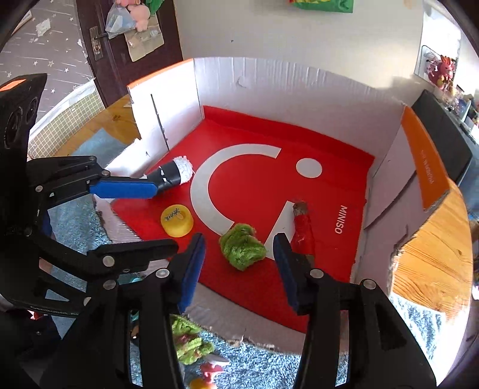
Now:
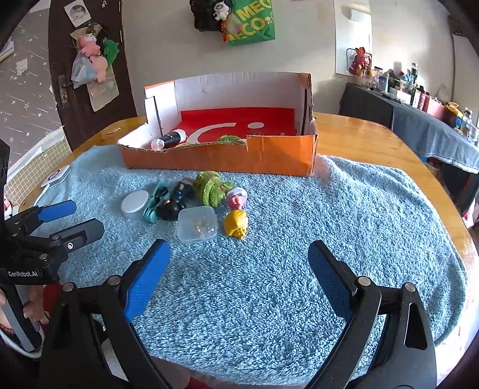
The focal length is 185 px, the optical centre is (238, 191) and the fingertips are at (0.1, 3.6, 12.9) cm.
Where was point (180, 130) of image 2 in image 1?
[183, 162]
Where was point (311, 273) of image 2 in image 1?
out of view
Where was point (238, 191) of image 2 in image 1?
[216, 361]
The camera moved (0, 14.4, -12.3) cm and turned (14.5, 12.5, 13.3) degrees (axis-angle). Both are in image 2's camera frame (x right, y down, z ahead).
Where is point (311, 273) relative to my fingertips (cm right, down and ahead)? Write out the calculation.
Same point in image 1: out of view, so can't triangulate
Estimated depth ≈ 12.1 cm
Right of the camera ≈ 5.5 cm
Down from the camera ≈ 6.2 cm
Offset = (right, down, depth) − fingertips = (5.5, 6.2, 12.1) − (0.1, 3.6, 12.9) = (5.4, 2.6, -0.8) cm
If I closed now, would that point be between the fingertips? no
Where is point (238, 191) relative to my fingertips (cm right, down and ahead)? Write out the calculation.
Same point in image 1: (216, 361)
Lens distortion: too large to triangulate
Estimated depth ≈ 17.8 cm
Right of the camera = (x − centre x) × depth / focal length = (238 − 238) × 17.8 / 185 = 0.0 cm
Down from the camera = (y − centre y) × depth / focal length = (191 − 191) × 17.8 / 185 = 0.0 cm
Offset = (right, down, depth) − fingertips = (0.0, 0.0, 17.8) − (0.1, 3.6, 12.9) = (-0.1, -3.6, 4.9) cm
If I closed now, would that point be between the fingertips? no
